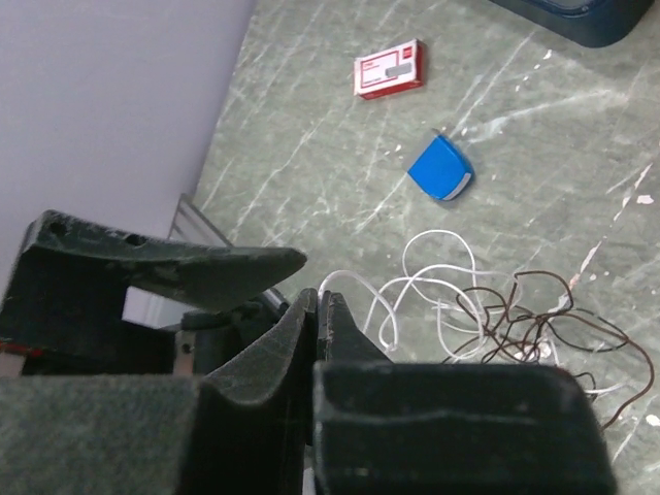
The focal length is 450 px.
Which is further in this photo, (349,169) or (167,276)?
(349,169)

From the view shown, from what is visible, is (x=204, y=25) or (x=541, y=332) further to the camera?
(x=204, y=25)

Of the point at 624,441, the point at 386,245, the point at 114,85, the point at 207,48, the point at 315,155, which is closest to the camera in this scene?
the point at 624,441

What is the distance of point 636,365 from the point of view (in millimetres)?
285

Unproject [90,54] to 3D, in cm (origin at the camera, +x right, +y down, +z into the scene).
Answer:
(-27.6, -22.2, 51.5)

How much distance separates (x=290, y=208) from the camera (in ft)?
1.721

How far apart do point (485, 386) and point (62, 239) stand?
214mm

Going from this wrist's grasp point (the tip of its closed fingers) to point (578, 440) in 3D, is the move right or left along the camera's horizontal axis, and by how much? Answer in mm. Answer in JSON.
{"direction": "right", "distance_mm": 19}

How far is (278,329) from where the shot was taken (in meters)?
0.109

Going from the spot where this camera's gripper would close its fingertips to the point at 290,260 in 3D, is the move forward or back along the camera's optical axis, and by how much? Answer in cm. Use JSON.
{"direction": "forward", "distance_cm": 6.7}

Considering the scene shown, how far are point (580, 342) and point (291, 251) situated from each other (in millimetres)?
226

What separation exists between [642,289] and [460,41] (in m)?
0.244

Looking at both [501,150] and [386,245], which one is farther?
[386,245]

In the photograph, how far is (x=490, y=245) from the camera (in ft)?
1.169

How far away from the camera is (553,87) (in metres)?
0.326

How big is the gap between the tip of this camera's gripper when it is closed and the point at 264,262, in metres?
0.073

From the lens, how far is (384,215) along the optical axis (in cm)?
43.1

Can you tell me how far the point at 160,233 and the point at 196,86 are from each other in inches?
9.04

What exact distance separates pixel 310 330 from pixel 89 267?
0.478 feet

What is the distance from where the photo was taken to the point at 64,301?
0.665 ft

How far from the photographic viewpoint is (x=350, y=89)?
18.33 inches

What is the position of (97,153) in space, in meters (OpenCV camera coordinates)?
(-0.297, -0.121, 0.575)

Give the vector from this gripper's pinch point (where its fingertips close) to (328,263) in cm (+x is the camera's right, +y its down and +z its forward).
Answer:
(0.0, -0.1, 33.0)

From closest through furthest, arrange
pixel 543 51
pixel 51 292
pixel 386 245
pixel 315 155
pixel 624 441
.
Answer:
pixel 51 292
pixel 624 441
pixel 543 51
pixel 386 245
pixel 315 155

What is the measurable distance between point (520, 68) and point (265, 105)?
0.320 metres

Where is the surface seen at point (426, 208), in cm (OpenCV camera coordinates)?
(8.6, -3.5, 39.8)

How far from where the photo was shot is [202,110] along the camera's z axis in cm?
63.3
